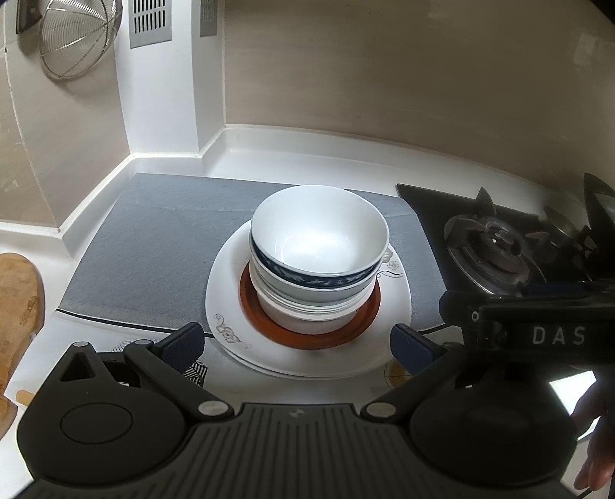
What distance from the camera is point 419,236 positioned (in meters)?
0.39

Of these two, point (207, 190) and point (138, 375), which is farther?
point (207, 190)

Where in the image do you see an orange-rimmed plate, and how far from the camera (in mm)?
[309,341], 266 mm

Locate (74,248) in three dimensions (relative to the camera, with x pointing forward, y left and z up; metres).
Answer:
(0.329, 0.337, 0.015)

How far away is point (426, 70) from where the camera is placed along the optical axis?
0.44 metres

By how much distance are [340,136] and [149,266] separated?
448 mm

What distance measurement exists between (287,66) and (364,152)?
24.3 centimetres

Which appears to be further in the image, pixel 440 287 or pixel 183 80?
pixel 183 80

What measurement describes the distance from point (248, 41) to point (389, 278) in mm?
499

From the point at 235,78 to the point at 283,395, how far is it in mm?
562

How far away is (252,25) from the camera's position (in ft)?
1.33

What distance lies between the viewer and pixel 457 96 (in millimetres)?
471

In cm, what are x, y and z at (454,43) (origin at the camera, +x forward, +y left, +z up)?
(38.8, -30.5, 42.8)

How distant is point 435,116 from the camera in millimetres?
511

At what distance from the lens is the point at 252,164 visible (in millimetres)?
551

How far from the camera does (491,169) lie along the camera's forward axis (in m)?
0.56

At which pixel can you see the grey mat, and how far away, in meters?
(154,246), 0.361 meters

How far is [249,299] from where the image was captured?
0.950 feet

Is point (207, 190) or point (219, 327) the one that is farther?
point (207, 190)
